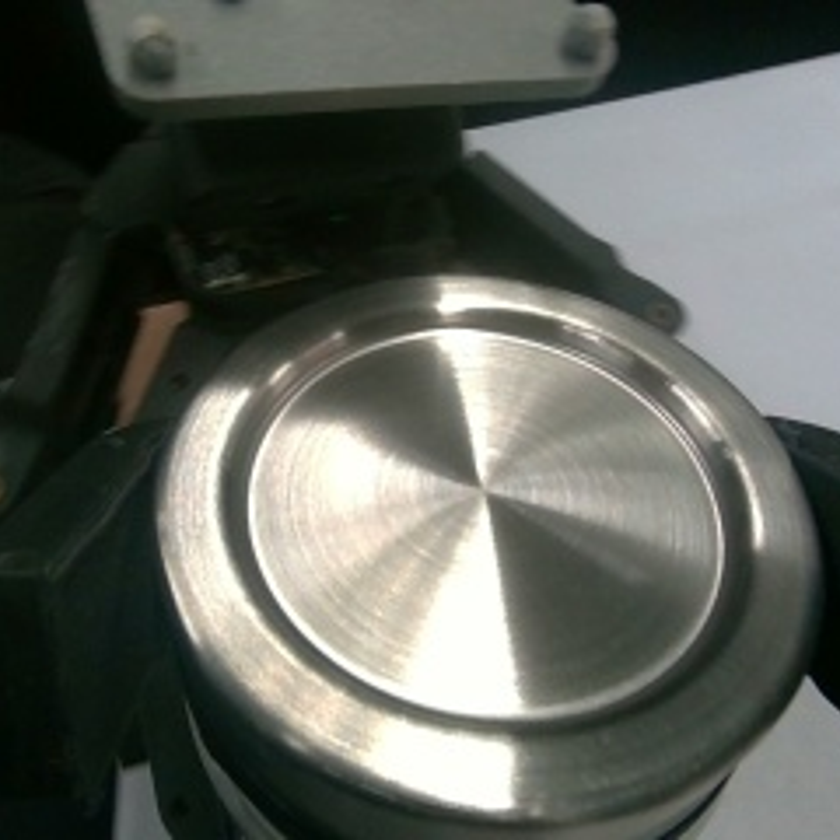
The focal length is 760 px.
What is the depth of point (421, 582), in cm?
7.0
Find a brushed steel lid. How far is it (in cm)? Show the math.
Pixel: (484, 523)
Edges: (160, 531), (813, 571)
Size in pixels = sqrt((813 - 160)**2 + (571 - 531)**2) = 654 px
Real size ~ 6.2 cm
Depth = focal length * real size / size in pixels = 760 * 6.2 / 654 = 7.2 cm
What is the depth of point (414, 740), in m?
0.060
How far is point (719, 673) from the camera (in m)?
0.066
